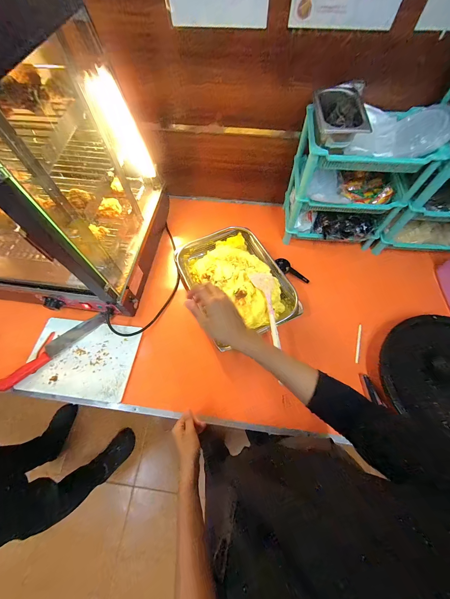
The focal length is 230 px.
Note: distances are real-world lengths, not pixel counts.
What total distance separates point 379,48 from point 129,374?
0.984 m

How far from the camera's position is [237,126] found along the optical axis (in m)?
0.752

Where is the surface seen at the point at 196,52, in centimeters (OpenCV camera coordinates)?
(-7.4, -63.7, 59.3)

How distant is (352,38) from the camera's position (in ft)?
1.658

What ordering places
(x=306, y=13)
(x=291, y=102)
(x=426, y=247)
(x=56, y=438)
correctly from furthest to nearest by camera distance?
(x=56, y=438) → (x=426, y=247) → (x=291, y=102) → (x=306, y=13)

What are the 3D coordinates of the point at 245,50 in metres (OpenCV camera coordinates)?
(0.049, -0.609, 0.560)

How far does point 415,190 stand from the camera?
59.9cm

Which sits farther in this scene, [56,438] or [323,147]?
[56,438]

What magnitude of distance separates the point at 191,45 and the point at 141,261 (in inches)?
22.19

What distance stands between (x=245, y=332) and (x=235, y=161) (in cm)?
72.1

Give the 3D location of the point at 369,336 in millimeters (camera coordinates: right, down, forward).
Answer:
(412, 106, 657)

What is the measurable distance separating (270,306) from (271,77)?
1.939 feet

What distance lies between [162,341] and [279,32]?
80.2 cm

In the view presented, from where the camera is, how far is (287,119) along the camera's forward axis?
0.667 meters

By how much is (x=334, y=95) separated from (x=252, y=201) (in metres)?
0.433

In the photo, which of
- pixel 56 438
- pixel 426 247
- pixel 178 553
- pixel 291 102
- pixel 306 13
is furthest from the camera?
pixel 56 438

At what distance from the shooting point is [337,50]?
52.6 cm

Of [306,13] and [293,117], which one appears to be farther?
[293,117]

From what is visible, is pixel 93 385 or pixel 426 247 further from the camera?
pixel 426 247

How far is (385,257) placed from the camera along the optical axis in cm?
79.7

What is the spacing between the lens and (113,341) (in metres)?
0.666

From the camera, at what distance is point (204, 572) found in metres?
0.359

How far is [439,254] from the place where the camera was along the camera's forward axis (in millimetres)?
719
